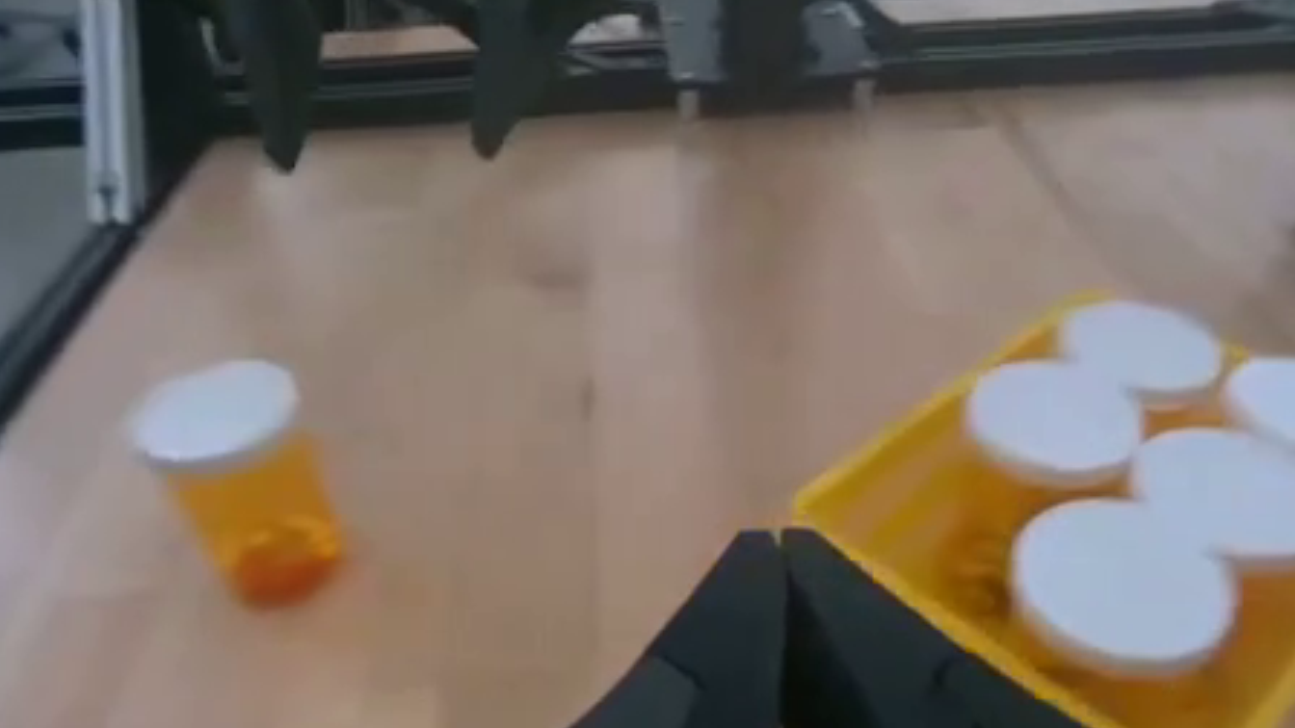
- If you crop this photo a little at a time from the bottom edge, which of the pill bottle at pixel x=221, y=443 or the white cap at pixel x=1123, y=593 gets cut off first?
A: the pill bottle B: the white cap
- B
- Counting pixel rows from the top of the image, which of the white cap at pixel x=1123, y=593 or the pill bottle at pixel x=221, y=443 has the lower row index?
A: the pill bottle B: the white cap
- A
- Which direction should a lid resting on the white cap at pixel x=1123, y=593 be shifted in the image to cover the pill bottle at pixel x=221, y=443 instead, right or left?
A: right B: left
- B
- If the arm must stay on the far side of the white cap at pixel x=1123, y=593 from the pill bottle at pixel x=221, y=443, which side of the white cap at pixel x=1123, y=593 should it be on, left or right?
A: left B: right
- B
